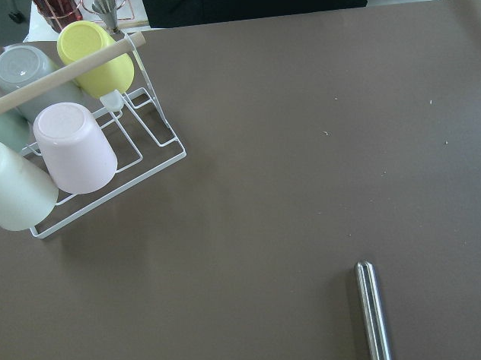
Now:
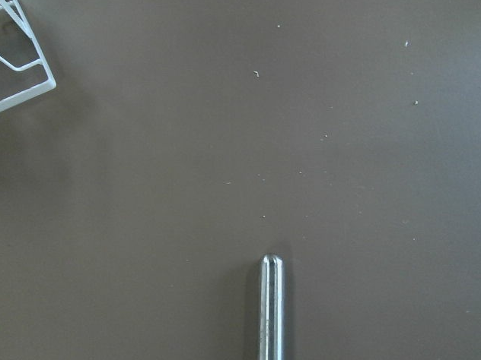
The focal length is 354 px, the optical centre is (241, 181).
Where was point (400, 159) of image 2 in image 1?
[443, 184]
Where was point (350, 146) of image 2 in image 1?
[404, 178]
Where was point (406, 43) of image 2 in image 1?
[430, 101]
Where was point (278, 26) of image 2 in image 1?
[336, 98]
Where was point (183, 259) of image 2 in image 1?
[296, 270]
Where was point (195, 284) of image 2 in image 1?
[308, 288]
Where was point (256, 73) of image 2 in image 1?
[326, 133]
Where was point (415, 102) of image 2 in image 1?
[446, 142]
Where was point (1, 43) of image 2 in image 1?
[144, 129]
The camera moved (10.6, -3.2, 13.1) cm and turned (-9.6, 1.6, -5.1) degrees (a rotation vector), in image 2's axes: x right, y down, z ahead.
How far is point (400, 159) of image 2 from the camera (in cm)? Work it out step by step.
Match in image 1: (443, 184)
Lens distortion: small
With the camera's turn undone = (443, 184) rotated by (9.6, -1.6, 5.1) degrees = (433, 142)
Parallax in x = 433 − 400 = 33 px
Pixels from centre = 433 − 241 = 192 px
Depth = (focal length × move right − pixels from centre × move ahead) / parallax = (354 × 10.6 − 192 × 13.1) / 33 = (3752.4 − 2515.2) / 33 = 1237.2 / 33 = 37.5 cm
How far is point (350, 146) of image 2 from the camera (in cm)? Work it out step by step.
Match in image 1: (404, 178)
Lens distortion: small
With the camera's turn undone = (404, 178) rotated by (9.6, -1.6, 5.1) degrees = (396, 133)
Parallax in x = 396 − 350 = 46 px
Pixels from centre = 396 − 241 = 155 px
Depth = (focal length × move right − pixels from centre × move ahead) / parallax = (354 × 10.6 − 155 × 13.1) / 46 = (3752.4 − 2030.5) / 46 = 1721.9 / 46 = 37.4 cm
